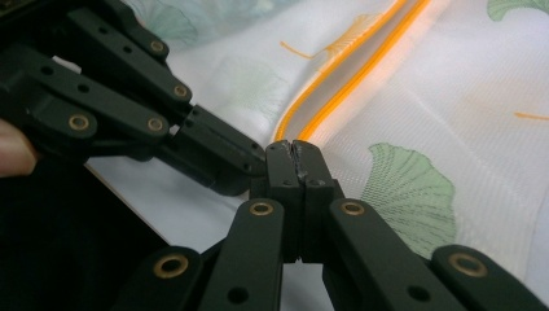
what depth is the zipper @ column 343, row 78 at
[cm]
14.9
For this image, determine the depth of the point at column 343, row 237. [cm]
6.3
what's the real distance the zipper @ column 343, row 78 to the point at column 444, row 147
[cm]
5.9
